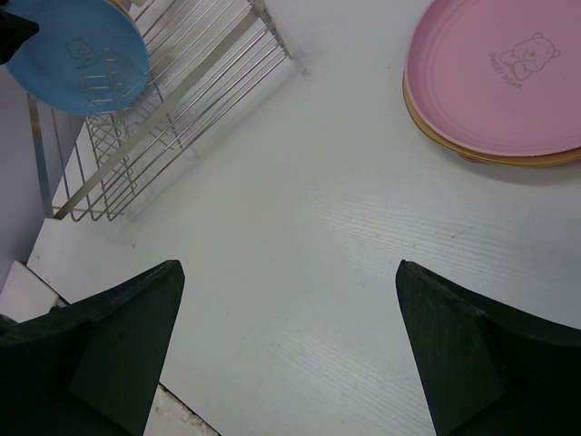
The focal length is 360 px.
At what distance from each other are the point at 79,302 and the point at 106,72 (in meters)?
0.59

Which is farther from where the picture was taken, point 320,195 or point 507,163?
point 320,195

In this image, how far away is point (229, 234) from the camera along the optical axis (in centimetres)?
45.2

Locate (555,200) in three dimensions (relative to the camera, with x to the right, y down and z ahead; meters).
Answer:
(0.220, -0.013, 0.290)

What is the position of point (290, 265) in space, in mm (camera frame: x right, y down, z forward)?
(4, 54, 398)

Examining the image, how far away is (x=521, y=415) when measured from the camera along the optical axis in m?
0.07

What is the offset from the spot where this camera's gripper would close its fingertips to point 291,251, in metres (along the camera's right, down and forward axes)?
(0.005, 0.018, 0.253)

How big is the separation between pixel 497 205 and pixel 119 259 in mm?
510

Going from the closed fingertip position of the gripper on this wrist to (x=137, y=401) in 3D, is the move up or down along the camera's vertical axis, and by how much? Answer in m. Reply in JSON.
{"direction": "down", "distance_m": 0.035}

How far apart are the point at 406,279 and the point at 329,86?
0.34 meters

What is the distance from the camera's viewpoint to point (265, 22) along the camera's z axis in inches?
18.06

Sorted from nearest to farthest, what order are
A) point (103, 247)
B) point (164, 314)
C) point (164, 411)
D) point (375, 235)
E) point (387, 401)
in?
1. point (164, 314)
2. point (387, 401)
3. point (375, 235)
4. point (164, 411)
5. point (103, 247)

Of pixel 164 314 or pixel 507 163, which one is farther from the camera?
pixel 507 163

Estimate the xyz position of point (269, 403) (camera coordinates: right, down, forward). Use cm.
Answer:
(-1.9, 19.7, 37.4)

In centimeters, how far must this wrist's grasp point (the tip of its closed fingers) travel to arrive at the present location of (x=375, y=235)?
22.7

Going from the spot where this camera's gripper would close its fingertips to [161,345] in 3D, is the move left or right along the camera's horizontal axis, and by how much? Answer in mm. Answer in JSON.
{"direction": "left", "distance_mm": 45}

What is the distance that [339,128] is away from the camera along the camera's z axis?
407mm

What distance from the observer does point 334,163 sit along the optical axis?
15.76 inches

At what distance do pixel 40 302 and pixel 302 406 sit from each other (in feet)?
1.74

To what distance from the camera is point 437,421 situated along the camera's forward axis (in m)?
0.11

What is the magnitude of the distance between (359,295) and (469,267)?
0.341ft

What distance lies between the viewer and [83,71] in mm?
562

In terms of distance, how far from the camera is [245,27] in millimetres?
378

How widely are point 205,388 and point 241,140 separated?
0.31 metres

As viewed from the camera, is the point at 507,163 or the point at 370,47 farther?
the point at 370,47

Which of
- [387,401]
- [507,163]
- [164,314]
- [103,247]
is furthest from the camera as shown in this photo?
[103,247]

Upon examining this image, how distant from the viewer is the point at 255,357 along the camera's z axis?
1.294 ft
